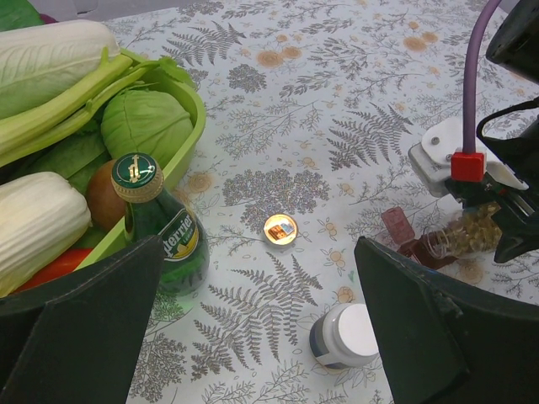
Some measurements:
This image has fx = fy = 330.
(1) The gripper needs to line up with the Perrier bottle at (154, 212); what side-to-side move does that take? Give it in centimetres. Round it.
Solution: left by 7
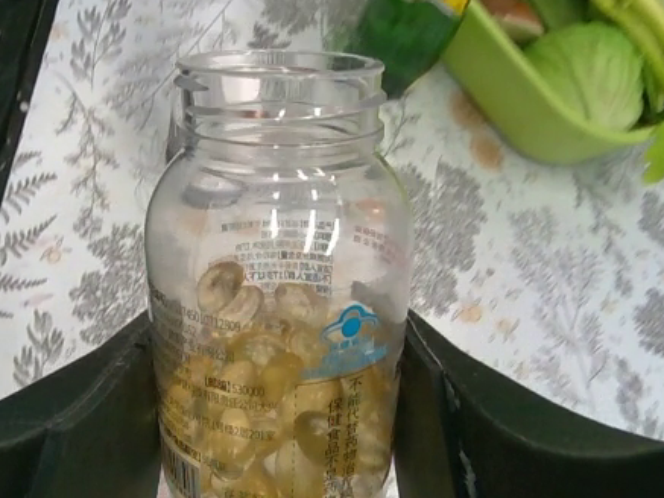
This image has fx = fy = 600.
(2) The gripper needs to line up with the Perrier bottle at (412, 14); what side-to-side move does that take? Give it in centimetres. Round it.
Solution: right by 8
